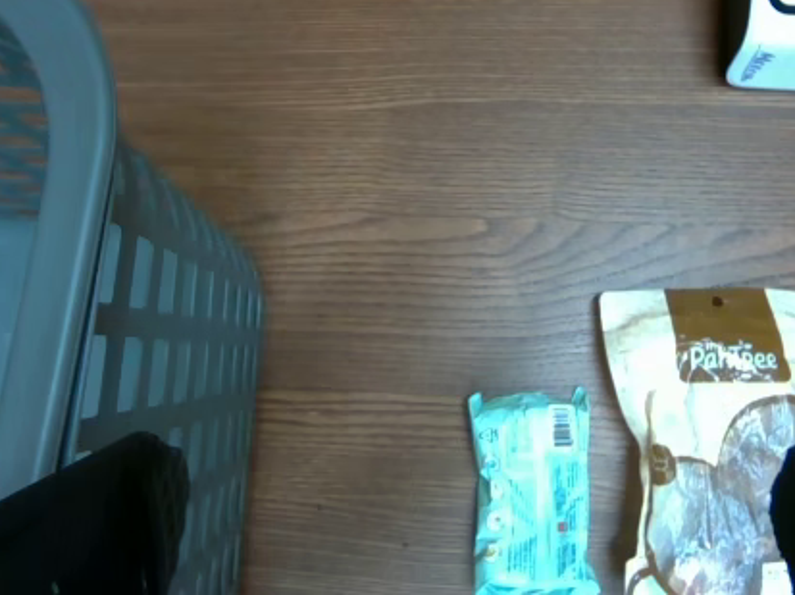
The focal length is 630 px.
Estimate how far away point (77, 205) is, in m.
0.133
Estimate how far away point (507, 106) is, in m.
0.456
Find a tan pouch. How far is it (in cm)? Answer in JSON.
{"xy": [722, 353], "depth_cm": 39.0}
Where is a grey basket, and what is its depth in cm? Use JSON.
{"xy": [58, 295], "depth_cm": 13.1}
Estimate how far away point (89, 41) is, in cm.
13.6
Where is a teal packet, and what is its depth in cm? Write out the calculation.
Location: (530, 428)
Edges: (477, 496), (587, 491)
Size in the image = √((587 − 477)² + (496 − 491)²) = 110 px
Physical size ≈ 6.8 cm
Distance from the camera = focal length × physical size ÷ size in the image = 630 × 6.8 ÷ 110 = 38.9 cm
